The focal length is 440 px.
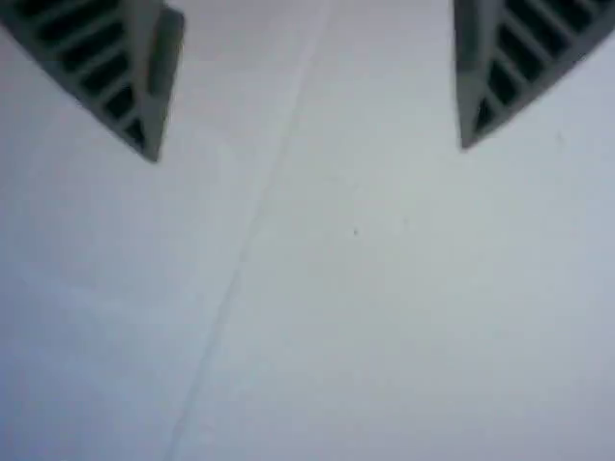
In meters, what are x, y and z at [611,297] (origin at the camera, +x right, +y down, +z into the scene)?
(0.172, 0.038, 0.254)

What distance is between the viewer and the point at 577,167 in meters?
0.24

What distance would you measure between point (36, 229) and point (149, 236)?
0.07 m

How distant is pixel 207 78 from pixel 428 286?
0.17m

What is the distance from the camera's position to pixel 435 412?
10.47 inches

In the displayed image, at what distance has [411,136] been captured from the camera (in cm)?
24.4

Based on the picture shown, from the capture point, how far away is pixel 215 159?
0.811ft

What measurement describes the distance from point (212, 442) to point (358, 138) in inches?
7.98

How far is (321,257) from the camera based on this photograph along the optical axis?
25.4 centimetres

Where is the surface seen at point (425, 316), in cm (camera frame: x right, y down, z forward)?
(6.9, 5.0, 25.8)

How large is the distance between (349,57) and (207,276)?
14.7 cm

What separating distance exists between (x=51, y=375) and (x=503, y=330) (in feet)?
0.89

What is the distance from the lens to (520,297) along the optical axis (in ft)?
0.84

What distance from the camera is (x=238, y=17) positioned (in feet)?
0.78

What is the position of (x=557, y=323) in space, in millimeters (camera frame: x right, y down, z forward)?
(143, 53, 257)

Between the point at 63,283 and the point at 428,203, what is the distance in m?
0.22

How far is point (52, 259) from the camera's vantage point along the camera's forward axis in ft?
0.84

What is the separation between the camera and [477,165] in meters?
0.24
